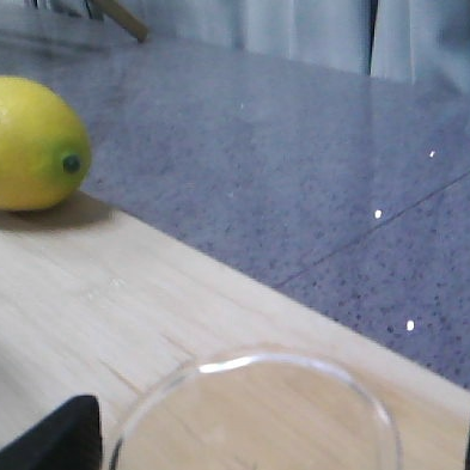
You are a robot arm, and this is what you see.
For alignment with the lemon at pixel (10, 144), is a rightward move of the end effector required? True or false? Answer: False.
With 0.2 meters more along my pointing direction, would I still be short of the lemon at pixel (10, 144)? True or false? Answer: False.
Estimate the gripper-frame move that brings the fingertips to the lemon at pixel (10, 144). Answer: Left by 0.126 meters, up by 0.032 meters, forward by 0.173 meters.
